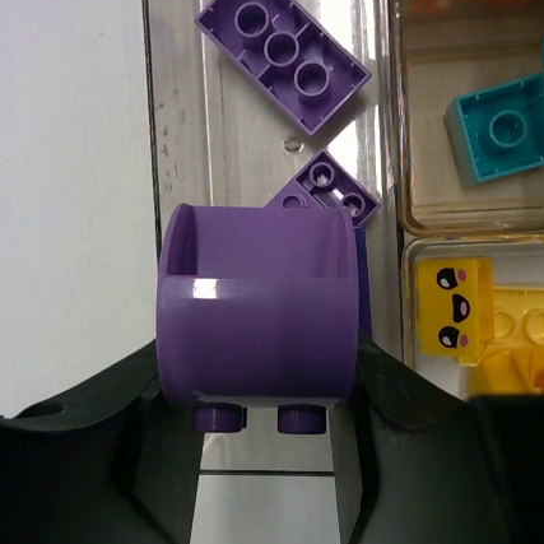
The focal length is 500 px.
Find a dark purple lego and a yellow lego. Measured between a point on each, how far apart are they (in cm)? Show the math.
Dark purple lego: pixel (254, 21), depth ≈ 18.9 cm
Yellow lego: pixel (520, 371), depth ≈ 17.8 cm
Gap across the image ≈ 16.3 cm
Depth gap = 18.9 - 17.8 = 1.1 cm
Total distance = √(gap across the image² + depth gap²) = √(16.3² + 1.1²) = 16.3 cm
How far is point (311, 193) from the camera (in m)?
0.193
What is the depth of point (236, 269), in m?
0.092
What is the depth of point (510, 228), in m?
0.143
